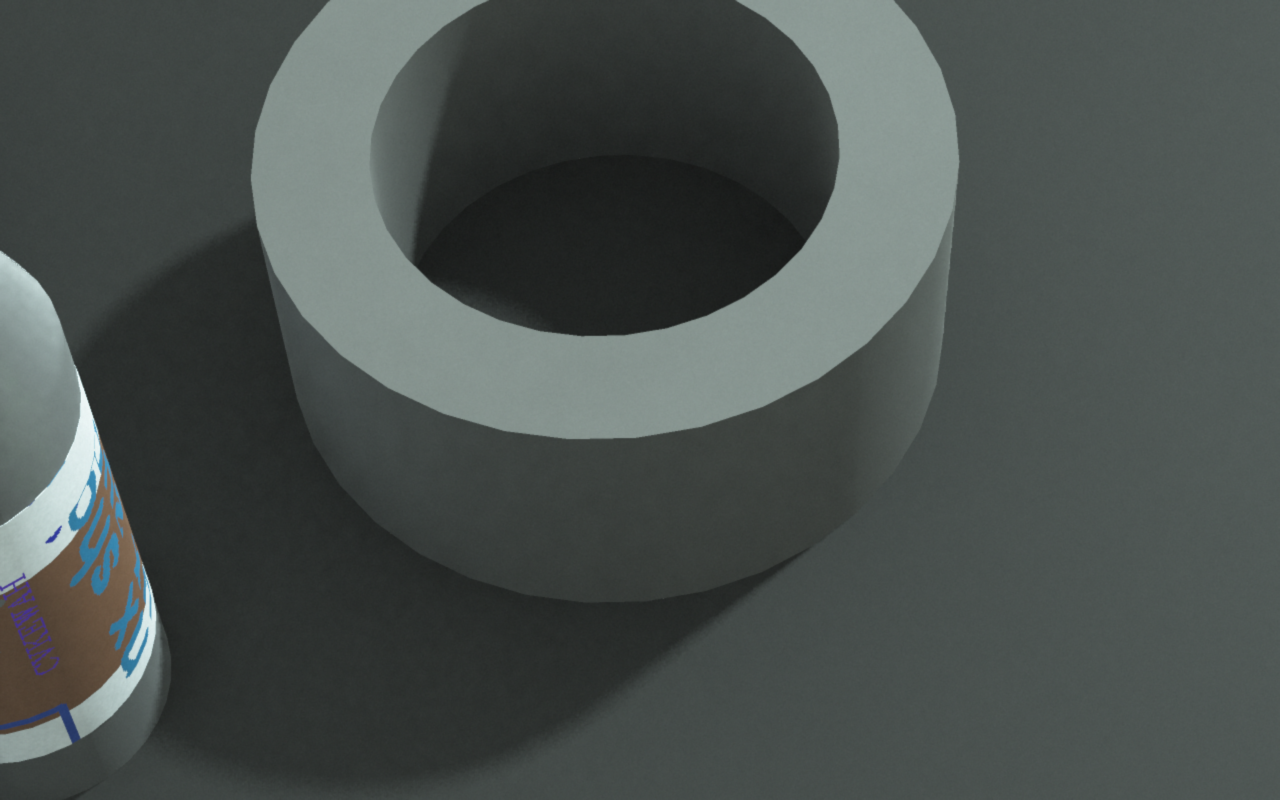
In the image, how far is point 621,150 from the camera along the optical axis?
0.518 m

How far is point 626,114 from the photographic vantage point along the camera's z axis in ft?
1.671

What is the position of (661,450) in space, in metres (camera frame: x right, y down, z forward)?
(0.003, 0.008, 0.429)

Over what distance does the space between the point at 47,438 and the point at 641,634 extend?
115mm

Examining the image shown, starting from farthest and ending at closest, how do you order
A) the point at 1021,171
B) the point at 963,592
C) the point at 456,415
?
1. the point at 1021,171
2. the point at 963,592
3. the point at 456,415

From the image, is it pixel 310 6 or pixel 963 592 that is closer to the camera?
pixel 963 592

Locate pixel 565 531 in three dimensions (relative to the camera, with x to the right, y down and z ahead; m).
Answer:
(-0.012, 0.021, 0.447)

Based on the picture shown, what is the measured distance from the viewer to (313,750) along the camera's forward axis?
1.480 feet

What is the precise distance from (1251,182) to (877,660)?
0.121m

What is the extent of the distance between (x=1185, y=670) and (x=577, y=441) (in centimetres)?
10.7

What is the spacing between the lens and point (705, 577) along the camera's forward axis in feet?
1.515

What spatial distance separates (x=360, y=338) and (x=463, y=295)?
6.6cm

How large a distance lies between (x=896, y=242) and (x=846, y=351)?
0.074 feet

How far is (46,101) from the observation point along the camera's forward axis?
531mm

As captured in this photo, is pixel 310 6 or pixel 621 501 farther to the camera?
pixel 310 6

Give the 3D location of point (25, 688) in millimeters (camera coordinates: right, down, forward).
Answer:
(-91, 43, 419)

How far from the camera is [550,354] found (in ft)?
1.425

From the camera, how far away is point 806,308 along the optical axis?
17.24 inches

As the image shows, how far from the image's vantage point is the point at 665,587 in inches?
18.19

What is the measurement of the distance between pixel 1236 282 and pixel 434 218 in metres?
0.142

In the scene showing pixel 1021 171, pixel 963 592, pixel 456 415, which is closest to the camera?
pixel 456 415

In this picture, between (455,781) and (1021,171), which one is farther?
(1021,171)

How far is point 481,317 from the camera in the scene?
1.440 ft
